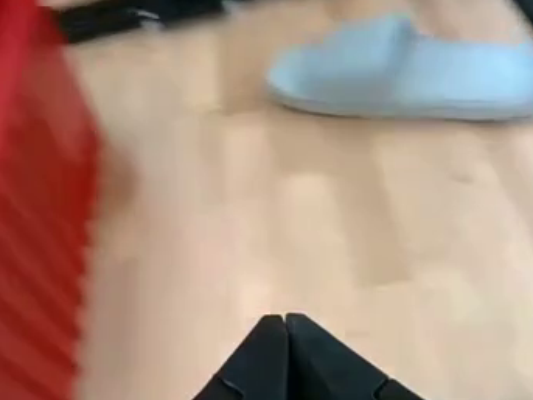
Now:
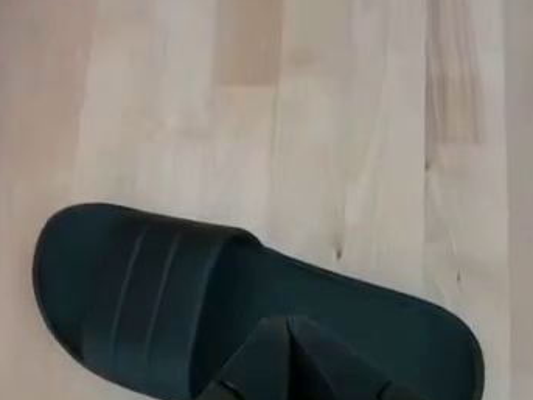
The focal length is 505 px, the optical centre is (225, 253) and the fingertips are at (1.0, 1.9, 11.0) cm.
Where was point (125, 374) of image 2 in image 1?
out of view
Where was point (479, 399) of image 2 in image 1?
out of view
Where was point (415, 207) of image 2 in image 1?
out of view
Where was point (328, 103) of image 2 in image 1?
[469, 287]
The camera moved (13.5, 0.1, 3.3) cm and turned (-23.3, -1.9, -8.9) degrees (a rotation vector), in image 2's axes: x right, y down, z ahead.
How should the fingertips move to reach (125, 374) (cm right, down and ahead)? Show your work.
In image 1: out of view, so can't triangulate
Depth by eye ≈ 25.9 cm
Right of the camera = (x - centre x) · depth / focal length = (125 - 225) · 25.9 / 505 = -5.1 cm
Down from the camera = (y - centre y) · depth / focal length = (374 - 253) · 25.9 / 505 = 6.2 cm
From the fingertips = (right, down, depth) - fingertips = (-5.1, 6.2, 25.9) - (1.0, 1.9, 11.0) = (-6.1, 4.3, 14.9) cm
Between the fingers? no
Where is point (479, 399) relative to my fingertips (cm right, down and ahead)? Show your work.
In image 1: out of view, so can't triangulate
Depth by eye ≈ 24.6 cm
Right of the camera ≈ 12.5 cm
Down from the camera ≈ 7.2 cm
From the fingertips = (right, down, depth) - fingertips = (12.5, 7.2, 24.6) - (1.0, 1.9, 11.0) = (11.5, 5.3, 13.6) cm
Between the fingers? no
